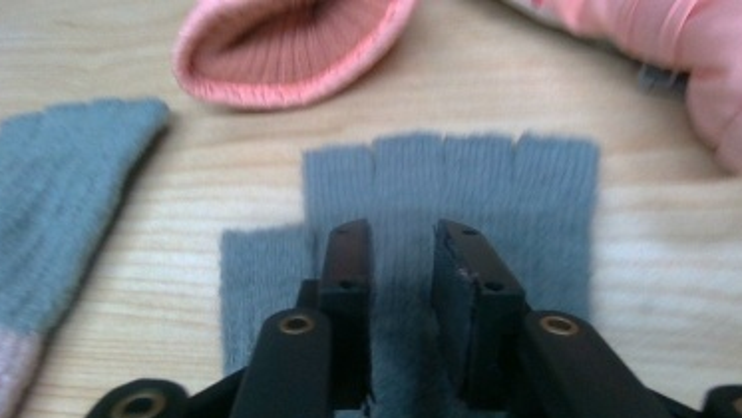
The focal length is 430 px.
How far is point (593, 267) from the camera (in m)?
0.12
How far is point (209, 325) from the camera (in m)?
0.14
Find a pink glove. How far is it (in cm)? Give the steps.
Pixel: (271, 54)
Edge pixels: (176, 54), (382, 54)
Apparent size = 382 - 176 = 206 px
Real size ≈ 7.6 cm
Depth = focal length × real size / apparent size = 430 × 7.6 / 206 = 15.9 cm
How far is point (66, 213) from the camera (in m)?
0.16
